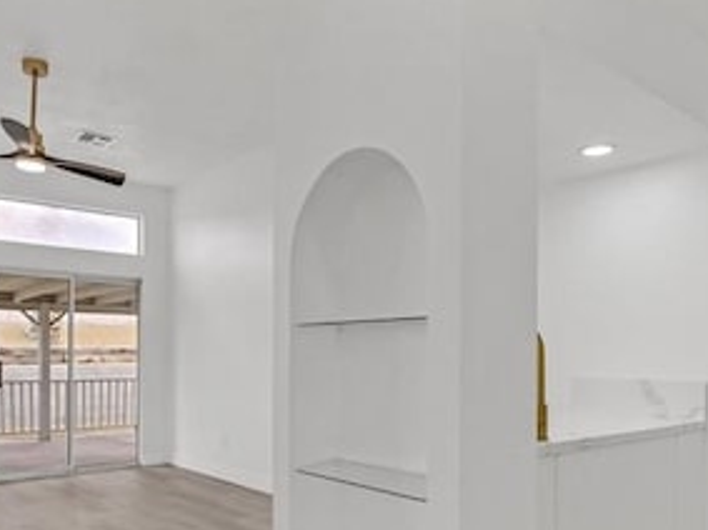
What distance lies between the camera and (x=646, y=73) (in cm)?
260

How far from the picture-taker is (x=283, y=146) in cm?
227

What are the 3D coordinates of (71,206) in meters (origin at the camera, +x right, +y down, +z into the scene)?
(-2.88, -0.55, 6.75)

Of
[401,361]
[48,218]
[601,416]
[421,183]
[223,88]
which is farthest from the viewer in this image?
[48,218]

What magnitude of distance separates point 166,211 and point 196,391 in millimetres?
2071

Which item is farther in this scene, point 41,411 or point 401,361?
point 41,411

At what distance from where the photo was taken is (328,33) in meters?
2.16

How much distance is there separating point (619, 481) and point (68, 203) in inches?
236

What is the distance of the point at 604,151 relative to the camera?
3.24m

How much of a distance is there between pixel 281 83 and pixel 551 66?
3.09 ft

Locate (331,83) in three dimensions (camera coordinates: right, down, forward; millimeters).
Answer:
(-71, -542, 2117)

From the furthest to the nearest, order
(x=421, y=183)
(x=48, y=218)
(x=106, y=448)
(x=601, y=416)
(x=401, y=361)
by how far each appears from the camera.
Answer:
1. (x=106, y=448)
2. (x=48, y=218)
3. (x=601, y=416)
4. (x=401, y=361)
5. (x=421, y=183)

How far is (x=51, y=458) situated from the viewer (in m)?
7.20

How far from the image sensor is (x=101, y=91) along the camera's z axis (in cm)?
474

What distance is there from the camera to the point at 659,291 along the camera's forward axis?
10.6 feet

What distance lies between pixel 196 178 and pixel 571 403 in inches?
186

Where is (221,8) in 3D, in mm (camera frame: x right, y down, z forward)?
(-710, -1332, 3706)

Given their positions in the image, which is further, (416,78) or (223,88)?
(223,88)

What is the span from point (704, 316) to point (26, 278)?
619 cm

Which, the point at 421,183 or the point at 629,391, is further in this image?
the point at 629,391

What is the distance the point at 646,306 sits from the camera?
327 centimetres

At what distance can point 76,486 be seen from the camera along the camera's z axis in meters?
5.76

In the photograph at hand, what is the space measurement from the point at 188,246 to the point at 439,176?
564 centimetres
